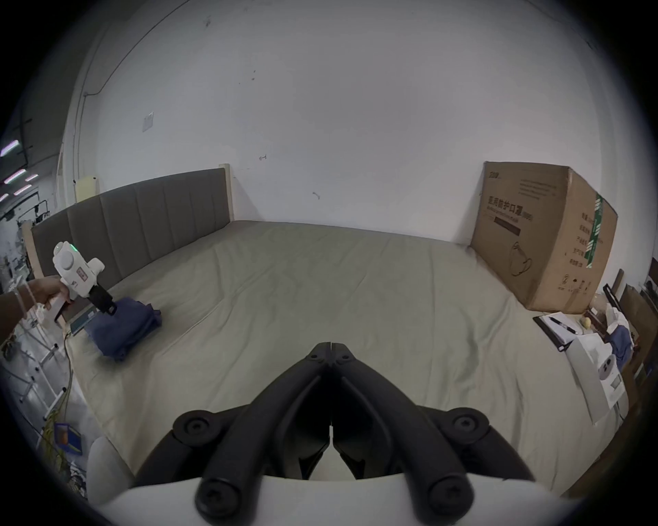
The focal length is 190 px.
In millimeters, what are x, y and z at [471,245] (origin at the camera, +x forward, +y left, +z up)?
(933, -822, 105)

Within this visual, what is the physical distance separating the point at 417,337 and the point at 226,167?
1305mm

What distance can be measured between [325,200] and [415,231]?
526 mm

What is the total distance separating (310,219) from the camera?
110.6 cm

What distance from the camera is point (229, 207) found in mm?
1127

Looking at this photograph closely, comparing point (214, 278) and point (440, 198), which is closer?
point (214, 278)

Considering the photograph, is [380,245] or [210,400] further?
[380,245]

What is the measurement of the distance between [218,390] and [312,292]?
1.065 feet

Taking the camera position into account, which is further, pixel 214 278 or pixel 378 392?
pixel 214 278

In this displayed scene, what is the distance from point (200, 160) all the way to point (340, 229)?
1.103 metres

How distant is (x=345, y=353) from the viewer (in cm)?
9.3

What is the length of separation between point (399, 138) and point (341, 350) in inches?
41.08

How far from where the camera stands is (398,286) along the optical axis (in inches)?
21.49

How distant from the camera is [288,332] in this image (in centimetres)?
37.6

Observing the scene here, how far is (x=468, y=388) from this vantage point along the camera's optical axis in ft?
0.795

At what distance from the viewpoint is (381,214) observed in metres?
1.007

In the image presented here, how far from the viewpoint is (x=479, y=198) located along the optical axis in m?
0.828

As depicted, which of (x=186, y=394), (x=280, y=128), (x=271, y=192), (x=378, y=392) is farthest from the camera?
(x=271, y=192)

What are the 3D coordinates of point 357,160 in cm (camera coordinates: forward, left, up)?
(91.0, -15.0, 53.4)

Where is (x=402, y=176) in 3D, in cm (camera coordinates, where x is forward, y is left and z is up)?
(89.5, -38.1, 44.8)

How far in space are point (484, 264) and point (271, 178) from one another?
1.206m

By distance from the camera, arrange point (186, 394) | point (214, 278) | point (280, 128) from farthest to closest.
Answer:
point (280, 128) > point (214, 278) > point (186, 394)

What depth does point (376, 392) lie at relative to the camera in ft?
0.203
